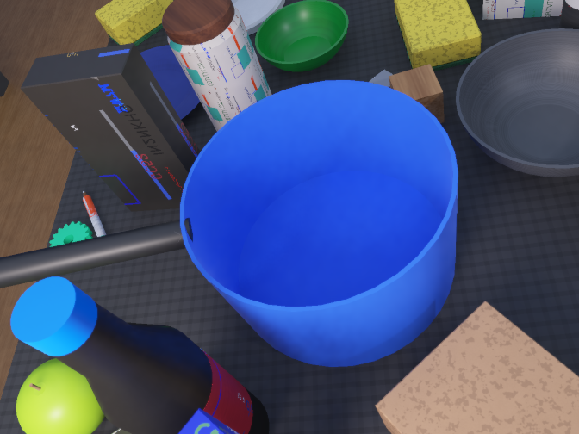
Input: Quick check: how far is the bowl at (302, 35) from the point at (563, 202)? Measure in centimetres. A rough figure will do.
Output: 36 cm
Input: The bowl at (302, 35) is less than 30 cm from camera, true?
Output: no
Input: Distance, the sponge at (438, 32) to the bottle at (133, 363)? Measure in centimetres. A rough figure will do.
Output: 45 cm
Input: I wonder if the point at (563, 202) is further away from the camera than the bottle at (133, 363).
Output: yes
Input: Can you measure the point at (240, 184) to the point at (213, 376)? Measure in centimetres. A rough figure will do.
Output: 20 cm
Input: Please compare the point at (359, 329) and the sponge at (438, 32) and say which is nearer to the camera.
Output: the point at (359, 329)
